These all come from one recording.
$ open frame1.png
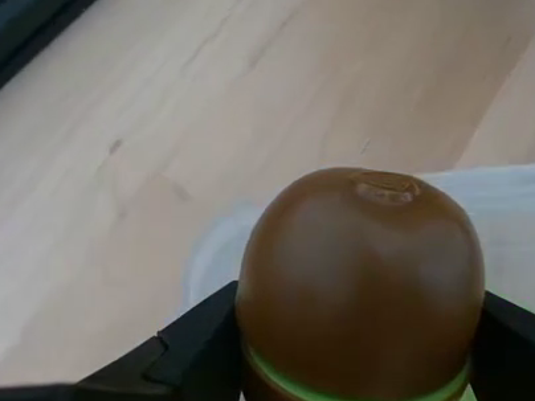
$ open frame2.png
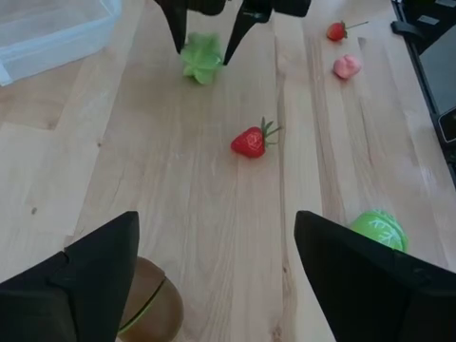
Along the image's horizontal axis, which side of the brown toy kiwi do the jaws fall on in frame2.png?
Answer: right
